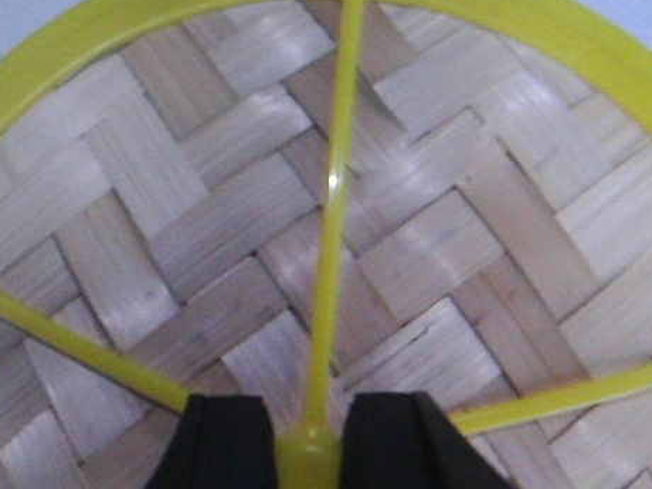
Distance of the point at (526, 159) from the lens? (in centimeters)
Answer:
15.3
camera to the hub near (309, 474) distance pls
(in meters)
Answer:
0.123
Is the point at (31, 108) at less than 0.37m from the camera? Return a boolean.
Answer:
True
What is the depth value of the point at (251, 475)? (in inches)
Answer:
3.6
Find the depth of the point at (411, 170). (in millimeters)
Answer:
149
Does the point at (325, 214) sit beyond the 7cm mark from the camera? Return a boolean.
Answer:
True
